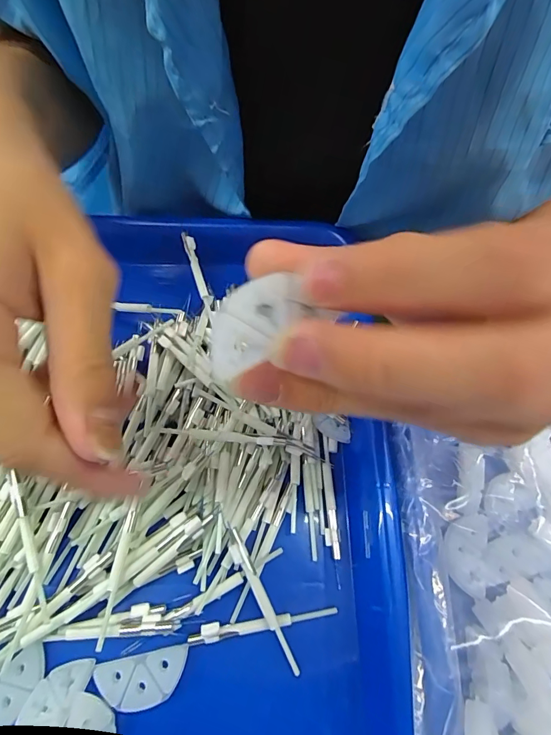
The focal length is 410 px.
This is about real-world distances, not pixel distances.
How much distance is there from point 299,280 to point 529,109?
0.138 m

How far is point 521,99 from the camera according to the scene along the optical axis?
0.521 ft

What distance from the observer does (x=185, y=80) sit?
179 millimetres

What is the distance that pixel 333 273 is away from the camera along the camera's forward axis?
9.7cm

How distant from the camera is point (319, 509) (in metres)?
0.215

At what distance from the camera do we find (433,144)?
180mm

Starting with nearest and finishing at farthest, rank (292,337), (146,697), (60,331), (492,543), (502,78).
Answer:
1. (292,337)
2. (60,331)
3. (502,78)
4. (146,697)
5. (492,543)

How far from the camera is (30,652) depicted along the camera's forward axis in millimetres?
180

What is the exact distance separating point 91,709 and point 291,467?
5.20 inches

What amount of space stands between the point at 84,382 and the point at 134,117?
0.151m

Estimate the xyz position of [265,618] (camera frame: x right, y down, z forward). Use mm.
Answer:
(-5, 116, 189)

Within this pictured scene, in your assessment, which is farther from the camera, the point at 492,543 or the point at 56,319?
the point at 492,543

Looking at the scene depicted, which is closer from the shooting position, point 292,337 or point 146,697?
point 292,337

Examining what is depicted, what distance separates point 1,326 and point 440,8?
0.536 ft

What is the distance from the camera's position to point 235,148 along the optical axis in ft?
0.718

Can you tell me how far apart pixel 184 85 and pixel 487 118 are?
5.10 inches

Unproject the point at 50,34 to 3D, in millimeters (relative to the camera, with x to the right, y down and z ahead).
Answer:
(-111, -165, 203)

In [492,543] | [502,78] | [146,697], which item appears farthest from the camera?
[492,543]

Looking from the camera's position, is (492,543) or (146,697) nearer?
(146,697)

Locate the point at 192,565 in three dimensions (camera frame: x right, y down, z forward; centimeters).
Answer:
(-4.1, 9.7, 20.0)

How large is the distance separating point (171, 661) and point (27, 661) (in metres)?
0.063

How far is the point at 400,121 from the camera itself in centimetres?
15.7

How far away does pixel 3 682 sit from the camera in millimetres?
175
